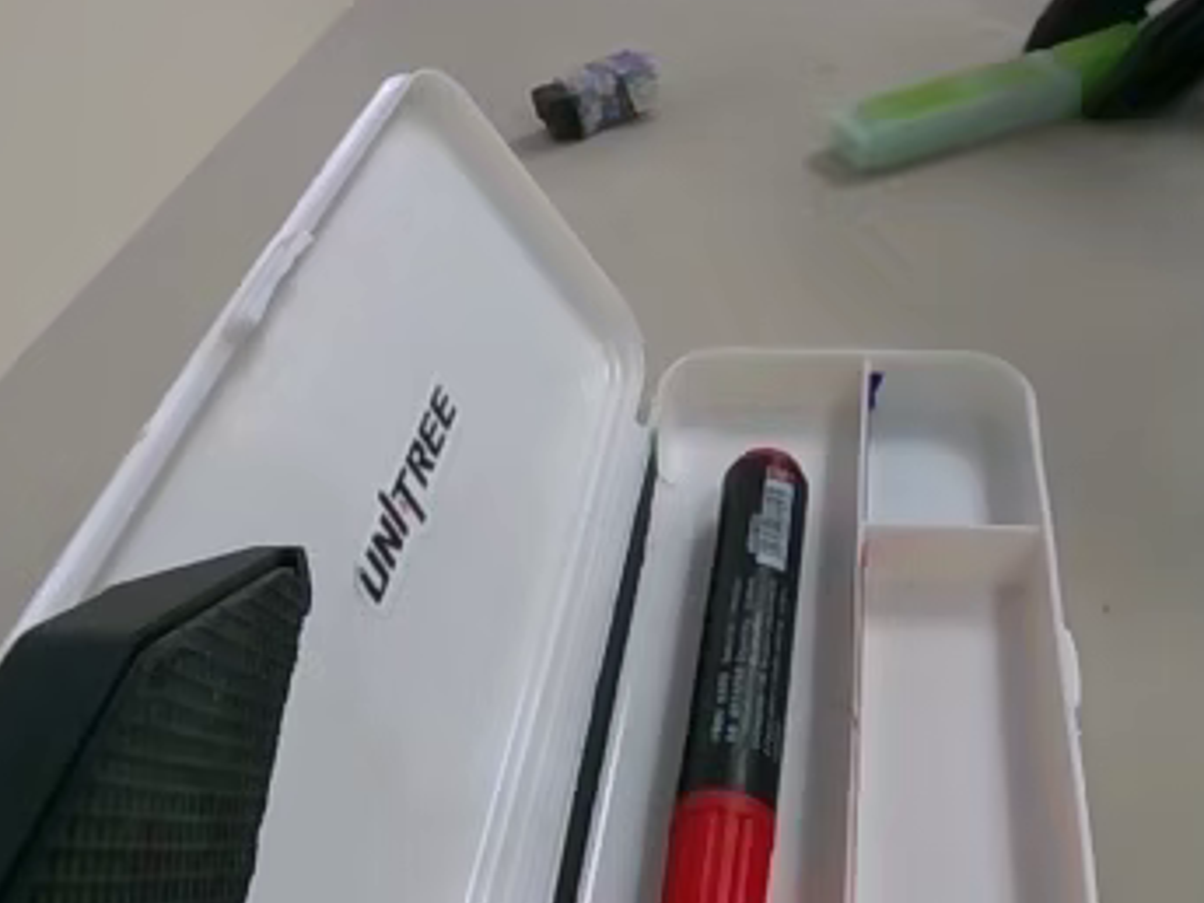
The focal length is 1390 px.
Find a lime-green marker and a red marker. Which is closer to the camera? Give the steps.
Lime-green marker: pixel (974, 106), depth ≈ 42.2 cm
Red marker: pixel (733, 757), depth ≈ 23.8 cm
Depths: 23.8 < 42.2
Closer: red marker
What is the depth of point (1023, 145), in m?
0.425
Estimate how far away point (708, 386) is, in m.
0.328
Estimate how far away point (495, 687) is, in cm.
24.3
